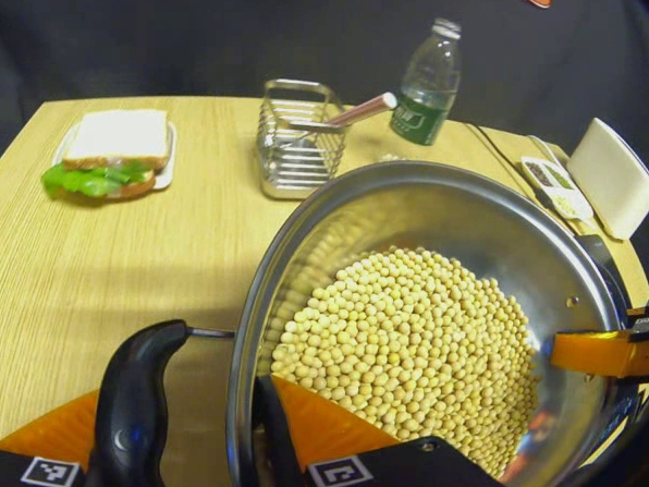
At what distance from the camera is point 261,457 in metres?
0.09

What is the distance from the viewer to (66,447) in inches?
2.61

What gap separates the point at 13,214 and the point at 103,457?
24.8 centimetres

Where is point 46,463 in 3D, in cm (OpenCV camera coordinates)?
(-6.1, 7.0, 5.2)

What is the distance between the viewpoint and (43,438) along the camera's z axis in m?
0.07

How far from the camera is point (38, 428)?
69mm

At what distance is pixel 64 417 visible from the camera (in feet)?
0.27

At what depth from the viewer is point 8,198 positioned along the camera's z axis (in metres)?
0.20

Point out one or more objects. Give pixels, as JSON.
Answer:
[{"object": "sandwich", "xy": [112, 153]}, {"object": "water bottle", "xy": [430, 82]}, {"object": "wire basket", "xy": [296, 142]}, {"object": "black handle", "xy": [135, 418]}, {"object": "soybeans", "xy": [407, 342]}]

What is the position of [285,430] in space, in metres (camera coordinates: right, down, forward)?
(-0.006, 0.069, 0.100)

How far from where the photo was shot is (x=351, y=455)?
0.08m

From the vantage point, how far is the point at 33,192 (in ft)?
0.71
